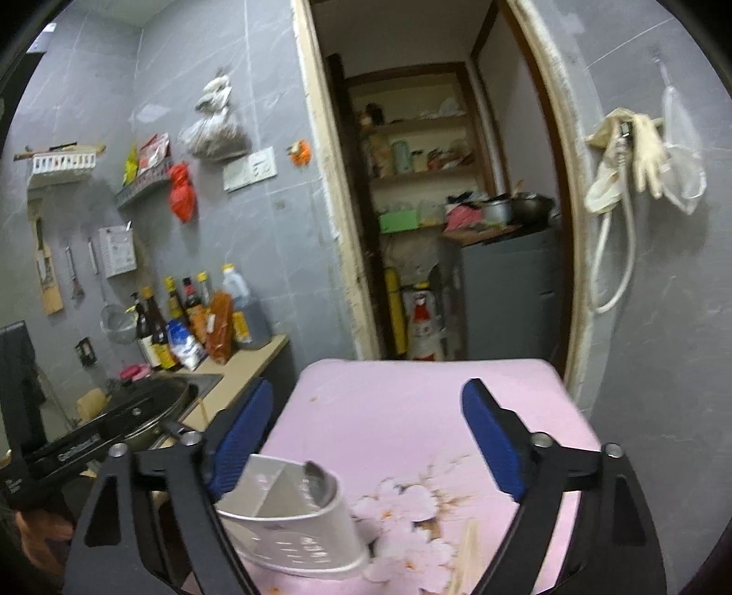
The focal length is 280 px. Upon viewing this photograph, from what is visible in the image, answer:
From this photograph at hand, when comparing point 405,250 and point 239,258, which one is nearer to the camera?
point 239,258

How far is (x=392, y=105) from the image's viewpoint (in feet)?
5.627

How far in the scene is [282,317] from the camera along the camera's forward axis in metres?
0.831

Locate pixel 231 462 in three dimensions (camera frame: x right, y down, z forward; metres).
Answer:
(-0.043, 0.053, 0.072)

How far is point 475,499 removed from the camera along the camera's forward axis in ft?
0.792

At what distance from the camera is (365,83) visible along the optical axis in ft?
5.214

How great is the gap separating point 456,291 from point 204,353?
3.421 feet

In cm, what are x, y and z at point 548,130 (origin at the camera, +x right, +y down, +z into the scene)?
(58.2, -53.9, 64.4)

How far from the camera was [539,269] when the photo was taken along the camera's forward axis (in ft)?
3.392

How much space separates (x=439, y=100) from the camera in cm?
165.5

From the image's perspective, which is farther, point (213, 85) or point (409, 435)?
point (213, 85)

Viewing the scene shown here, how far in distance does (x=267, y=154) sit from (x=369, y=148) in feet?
4.342

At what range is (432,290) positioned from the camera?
1.809 metres

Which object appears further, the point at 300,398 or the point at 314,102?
the point at 314,102

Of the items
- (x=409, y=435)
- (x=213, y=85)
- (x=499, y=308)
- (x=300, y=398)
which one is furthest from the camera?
(x=499, y=308)

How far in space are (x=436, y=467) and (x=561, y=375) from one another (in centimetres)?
88.3

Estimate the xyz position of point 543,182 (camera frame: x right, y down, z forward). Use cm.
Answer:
(82.8, -54.2, 105.1)

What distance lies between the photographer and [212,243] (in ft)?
2.572

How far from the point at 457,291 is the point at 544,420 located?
36.45 inches

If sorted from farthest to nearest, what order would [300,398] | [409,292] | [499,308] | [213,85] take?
[409,292] > [499,308] > [213,85] > [300,398]

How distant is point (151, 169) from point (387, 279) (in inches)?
55.75

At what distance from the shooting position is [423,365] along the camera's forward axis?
0.531m

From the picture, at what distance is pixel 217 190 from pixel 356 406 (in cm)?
72.5
